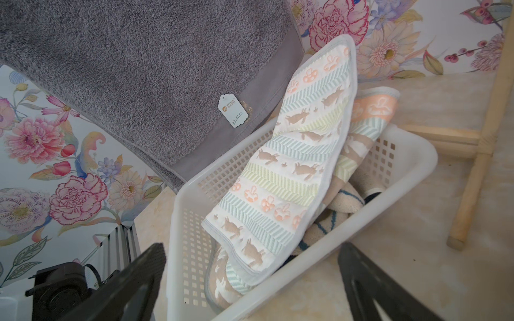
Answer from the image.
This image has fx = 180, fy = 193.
- Moving sideways, through which edge could the white basket located at (178, 222) leave the frame only after the longer trip: right or left?
= right
- Bucketing x into two bins where bin 0 is the left half, which does the part of the white basket located at (178, 222) fall in, column 1 or column 0?
= column 0
